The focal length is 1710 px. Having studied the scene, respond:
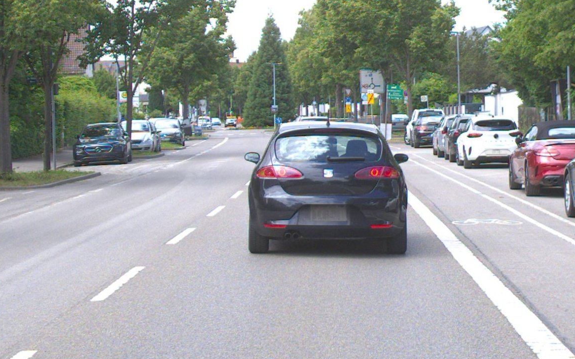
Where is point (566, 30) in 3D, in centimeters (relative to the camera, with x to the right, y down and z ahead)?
(918, -486, 5581)

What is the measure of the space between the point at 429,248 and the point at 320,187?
2479mm

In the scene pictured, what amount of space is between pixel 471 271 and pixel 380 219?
1.36 meters

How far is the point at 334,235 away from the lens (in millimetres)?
17464

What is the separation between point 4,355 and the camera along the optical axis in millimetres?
11007

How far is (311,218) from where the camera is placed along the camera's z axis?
1740cm

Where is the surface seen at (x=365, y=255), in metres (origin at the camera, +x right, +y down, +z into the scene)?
(0.84, 0.81, 18.39)

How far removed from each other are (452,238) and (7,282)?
6697mm

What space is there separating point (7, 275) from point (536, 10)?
5397cm

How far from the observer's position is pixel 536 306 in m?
13.6

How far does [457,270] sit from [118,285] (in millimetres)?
3474

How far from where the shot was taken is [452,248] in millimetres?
19575

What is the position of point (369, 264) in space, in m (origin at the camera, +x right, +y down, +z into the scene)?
(0.83, 0.86, 17.43)

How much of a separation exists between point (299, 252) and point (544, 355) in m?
6.80

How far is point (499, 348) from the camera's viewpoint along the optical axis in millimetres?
11179

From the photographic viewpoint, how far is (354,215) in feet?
57.3

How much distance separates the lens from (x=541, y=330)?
12.1 metres

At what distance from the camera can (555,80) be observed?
69001 mm
